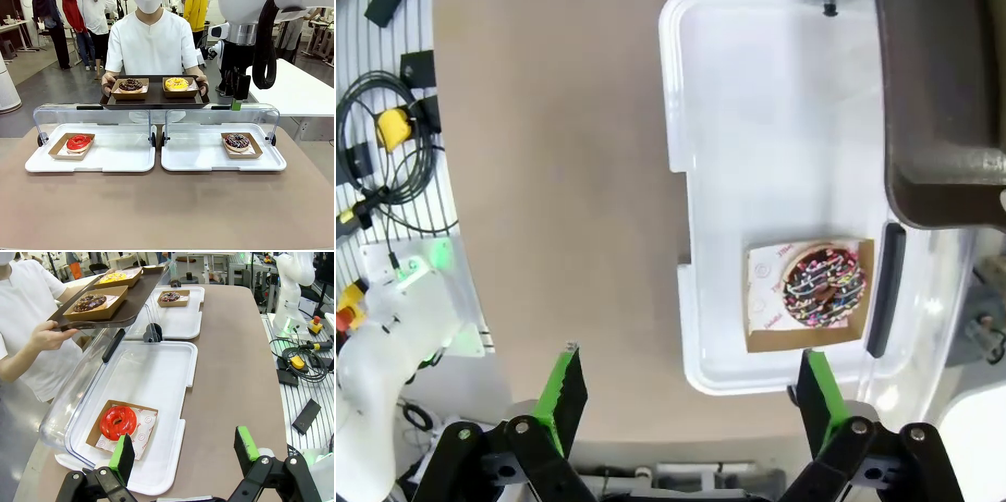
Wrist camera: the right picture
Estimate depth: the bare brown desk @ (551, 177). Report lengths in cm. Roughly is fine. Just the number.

40

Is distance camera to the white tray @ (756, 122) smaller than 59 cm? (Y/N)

Y.

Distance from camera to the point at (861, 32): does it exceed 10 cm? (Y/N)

Y.

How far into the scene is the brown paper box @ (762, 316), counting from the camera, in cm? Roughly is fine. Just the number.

44

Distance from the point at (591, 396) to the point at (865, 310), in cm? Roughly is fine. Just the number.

37

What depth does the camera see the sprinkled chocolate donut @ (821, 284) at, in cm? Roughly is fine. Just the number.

39

